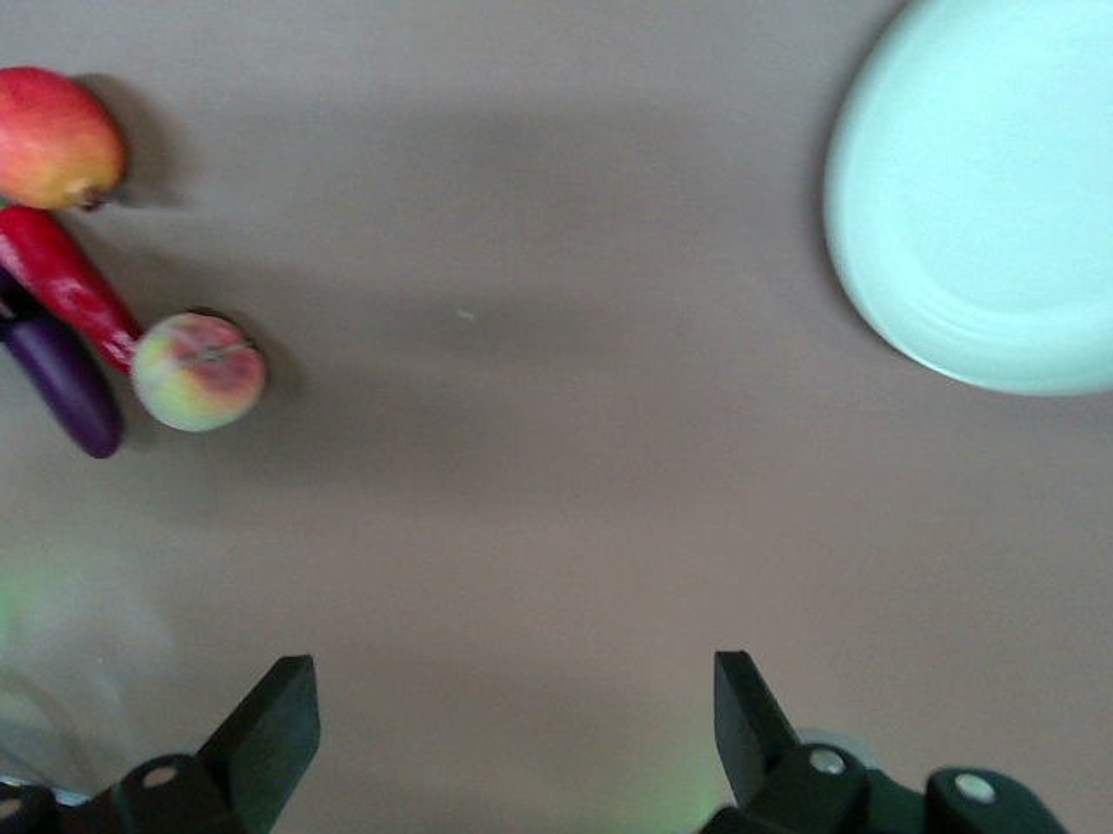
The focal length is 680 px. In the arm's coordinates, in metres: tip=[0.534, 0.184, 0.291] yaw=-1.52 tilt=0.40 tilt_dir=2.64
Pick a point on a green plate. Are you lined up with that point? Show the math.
Green plate: pixel (992, 193)
Where the gripper would land: (640, 317)
Offset right in the picture: about 0.176 m
Offset up in the picture: about 0.078 m
Picture right, in the arm's axes = (cos(yaw), sin(yaw)) = (cos(-1.52), sin(-1.52)) = (0.051, -0.999)
Picture up, in the arm's axes = (-sin(yaw), cos(yaw)) = (0.999, 0.051)
Move = offset right * picture right + offset up * picture up = 0.176 * (0.051, -0.999) + 0.078 * (0.999, 0.051) = (0.087, -0.172) m
Goal = tip + move = (0.534, 0.184) + (0.087, -0.172) = (0.621, 0.012) m
Length of the move = sqrt(0.087^2 + (-0.172)^2) = 0.193 m
Lined up (within 0.02 m)? 0.193 >= 0.02, so no
